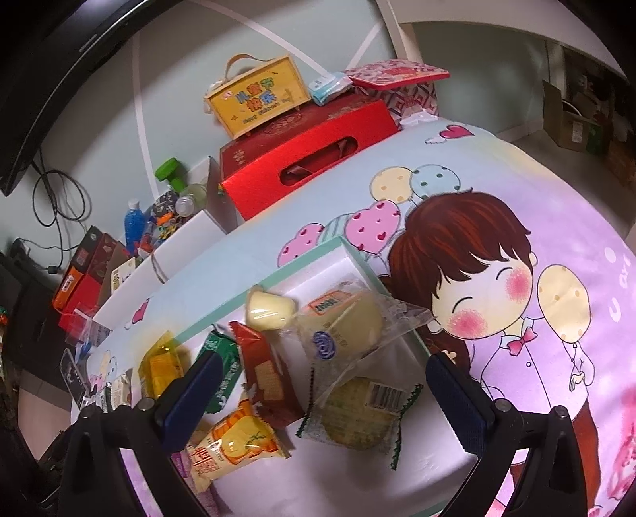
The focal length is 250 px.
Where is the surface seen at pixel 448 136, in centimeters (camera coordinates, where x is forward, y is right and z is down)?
(27.3, 18.1, -20.8)

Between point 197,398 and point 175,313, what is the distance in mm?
284

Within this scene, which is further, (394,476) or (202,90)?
(202,90)

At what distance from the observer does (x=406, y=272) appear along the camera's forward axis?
0.207 meters

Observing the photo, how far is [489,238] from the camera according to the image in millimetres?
179

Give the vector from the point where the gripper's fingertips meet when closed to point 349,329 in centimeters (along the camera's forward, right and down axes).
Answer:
(0.6, 1.4, -0.9)

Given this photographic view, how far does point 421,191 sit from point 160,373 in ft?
1.108

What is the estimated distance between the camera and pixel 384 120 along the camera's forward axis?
1.225 feet

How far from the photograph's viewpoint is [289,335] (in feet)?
0.723

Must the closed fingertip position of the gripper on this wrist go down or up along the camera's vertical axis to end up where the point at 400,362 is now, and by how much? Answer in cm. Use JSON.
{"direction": "down", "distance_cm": 2.4}

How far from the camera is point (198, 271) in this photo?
0.338 m

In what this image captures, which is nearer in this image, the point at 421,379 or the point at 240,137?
the point at 421,379

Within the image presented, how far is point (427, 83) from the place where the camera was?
39.2 cm

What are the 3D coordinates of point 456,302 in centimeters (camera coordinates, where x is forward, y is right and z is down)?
(17.3, 10.6, 1.7)

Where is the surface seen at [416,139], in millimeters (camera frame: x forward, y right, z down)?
(294, 138, -205)

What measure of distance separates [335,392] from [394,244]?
145 mm

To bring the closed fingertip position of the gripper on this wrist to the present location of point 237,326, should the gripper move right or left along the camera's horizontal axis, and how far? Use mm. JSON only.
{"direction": "left", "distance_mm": 68}

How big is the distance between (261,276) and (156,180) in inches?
21.56

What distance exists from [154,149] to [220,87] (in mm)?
263

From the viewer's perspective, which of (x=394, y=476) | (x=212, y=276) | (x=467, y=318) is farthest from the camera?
(x=212, y=276)

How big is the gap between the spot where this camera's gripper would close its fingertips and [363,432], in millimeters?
67

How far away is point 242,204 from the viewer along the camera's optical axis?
39.5 centimetres

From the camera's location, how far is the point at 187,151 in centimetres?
51.5

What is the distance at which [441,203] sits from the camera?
0.218m

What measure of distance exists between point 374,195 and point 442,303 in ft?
0.493

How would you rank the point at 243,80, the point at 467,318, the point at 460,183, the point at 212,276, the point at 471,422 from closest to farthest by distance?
the point at 471,422, the point at 467,318, the point at 460,183, the point at 212,276, the point at 243,80

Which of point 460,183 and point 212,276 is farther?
point 212,276
